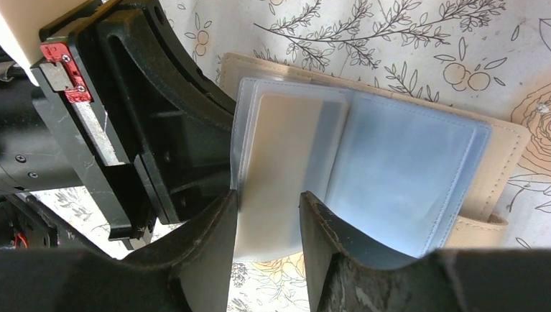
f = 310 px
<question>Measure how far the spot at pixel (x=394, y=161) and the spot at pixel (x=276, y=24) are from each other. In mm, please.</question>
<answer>~100 millimeters.</answer>
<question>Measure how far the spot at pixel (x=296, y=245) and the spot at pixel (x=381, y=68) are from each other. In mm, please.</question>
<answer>~106 millimeters.</answer>
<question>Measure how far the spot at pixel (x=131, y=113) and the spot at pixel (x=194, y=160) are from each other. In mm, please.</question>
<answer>~42 millimeters.</answer>
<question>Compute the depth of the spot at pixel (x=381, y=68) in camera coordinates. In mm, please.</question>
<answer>~156 millimeters.</answer>
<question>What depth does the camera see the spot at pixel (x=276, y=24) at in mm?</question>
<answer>~179 millimeters.</answer>
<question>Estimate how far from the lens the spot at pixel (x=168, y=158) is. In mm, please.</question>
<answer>~143 millimeters.</answer>
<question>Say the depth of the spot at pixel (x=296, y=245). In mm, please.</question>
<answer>~179 millimeters.</answer>
